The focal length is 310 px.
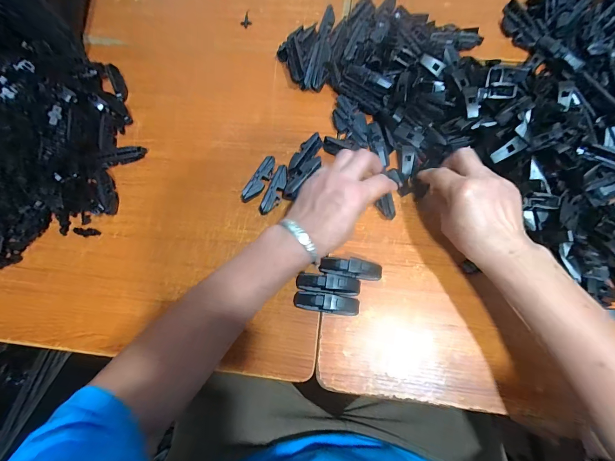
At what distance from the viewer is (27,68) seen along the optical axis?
458 mm

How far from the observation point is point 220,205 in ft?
1.387

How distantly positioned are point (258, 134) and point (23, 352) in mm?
857

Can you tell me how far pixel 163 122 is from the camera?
48.3cm

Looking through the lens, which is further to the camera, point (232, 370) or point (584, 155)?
point (584, 155)

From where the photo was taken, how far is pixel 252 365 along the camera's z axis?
0.352 metres

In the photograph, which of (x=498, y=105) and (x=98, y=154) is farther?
(x=98, y=154)

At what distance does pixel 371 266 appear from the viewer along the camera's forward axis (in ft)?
1.218

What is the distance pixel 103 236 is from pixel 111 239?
0.014 metres

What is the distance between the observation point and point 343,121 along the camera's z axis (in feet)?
1.469

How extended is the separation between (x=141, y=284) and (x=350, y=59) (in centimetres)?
43.9

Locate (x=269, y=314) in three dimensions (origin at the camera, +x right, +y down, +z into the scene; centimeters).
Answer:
(-4.6, 10.2, 37.0)

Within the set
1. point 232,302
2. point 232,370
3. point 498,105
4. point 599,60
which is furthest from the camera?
point 599,60

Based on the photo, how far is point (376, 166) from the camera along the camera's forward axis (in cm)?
36.2

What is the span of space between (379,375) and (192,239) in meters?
0.286

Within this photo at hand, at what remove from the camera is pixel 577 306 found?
26.1cm

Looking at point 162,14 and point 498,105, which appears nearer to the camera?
point 498,105

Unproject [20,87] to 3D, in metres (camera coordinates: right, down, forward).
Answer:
(-0.408, -0.204, 0.437)

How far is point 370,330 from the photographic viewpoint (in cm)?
36.1

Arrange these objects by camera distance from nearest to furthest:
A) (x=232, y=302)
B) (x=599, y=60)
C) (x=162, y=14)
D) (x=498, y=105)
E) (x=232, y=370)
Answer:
(x=232, y=302) → (x=232, y=370) → (x=498, y=105) → (x=599, y=60) → (x=162, y=14)

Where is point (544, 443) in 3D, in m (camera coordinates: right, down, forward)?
(0.617, 0.555, 0.800)

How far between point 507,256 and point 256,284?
241 millimetres

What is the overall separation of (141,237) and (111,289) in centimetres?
7.4
